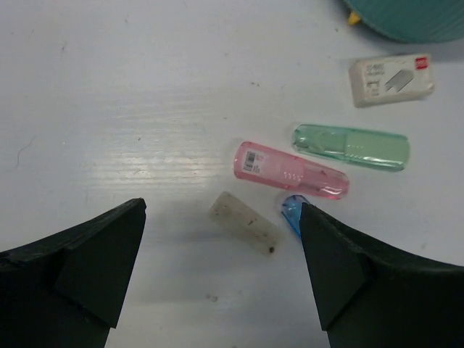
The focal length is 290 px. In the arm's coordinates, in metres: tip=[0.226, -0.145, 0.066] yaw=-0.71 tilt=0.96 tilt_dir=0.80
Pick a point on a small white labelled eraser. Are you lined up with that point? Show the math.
Small white labelled eraser: at (382, 80)
Going straight down, the gripper lands at: (217, 205)
Gap right in the picture ≈ 0.116 m
Gap up in the picture ≈ 0.089 m
Picture right, in the arm's axes = (cos(yaw), sin(yaw)) = (cos(-0.71), sin(-0.71)) = (0.758, -0.652)
Picture up, in the arm's axes = (-sin(yaw), cos(yaw)) = (0.652, 0.758)
Move = gap right × picture right + gap up × picture up = 0.116 × (0.758, -0.652) + 0.089 × (0.652, 0.758) = (0.146, -0.008) m
Target = tip + move = (0.226, -0.145) + (0.146, -0.008) = (0.372, -0.153) m
Length of the move = √(0.146² + (-0.008)²) = 0.146 m
Lined up (within 0.02 m)? 0.146 ≥ 0.02, so no
